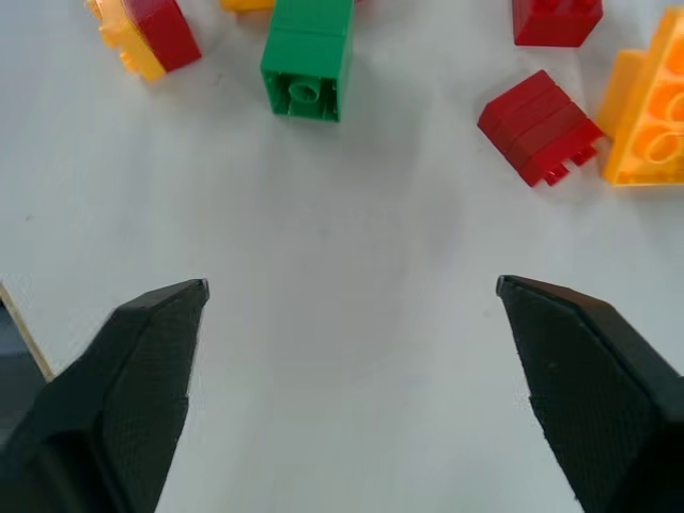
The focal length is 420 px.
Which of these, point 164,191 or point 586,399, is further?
point 164,191

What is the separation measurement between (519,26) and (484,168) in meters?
0.073

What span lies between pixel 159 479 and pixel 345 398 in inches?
4.04

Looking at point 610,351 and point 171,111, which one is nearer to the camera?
point 610,351

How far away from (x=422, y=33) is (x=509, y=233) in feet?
0.350

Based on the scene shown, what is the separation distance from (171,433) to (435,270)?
0.416 feet

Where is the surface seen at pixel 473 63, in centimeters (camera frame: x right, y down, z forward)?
(6.6, -9.3, 20.1)

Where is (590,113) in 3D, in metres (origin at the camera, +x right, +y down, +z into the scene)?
(0.119, -0.066, 0.195)

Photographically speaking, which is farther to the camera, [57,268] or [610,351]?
[57,268]

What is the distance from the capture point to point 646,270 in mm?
179

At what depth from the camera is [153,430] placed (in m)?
0.073

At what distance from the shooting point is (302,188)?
7.45 inches

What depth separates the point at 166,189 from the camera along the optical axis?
0.622ft

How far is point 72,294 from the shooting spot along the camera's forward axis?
0.179 m

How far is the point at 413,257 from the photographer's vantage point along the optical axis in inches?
7.10

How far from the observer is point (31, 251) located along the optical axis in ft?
0.601

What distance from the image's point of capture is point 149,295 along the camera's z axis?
92mm

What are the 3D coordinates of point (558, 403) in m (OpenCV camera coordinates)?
(0.042, 0.028, 0.079)

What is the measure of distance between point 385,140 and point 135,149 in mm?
115

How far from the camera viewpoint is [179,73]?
20.0 cm

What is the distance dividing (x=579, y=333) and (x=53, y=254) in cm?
20.0
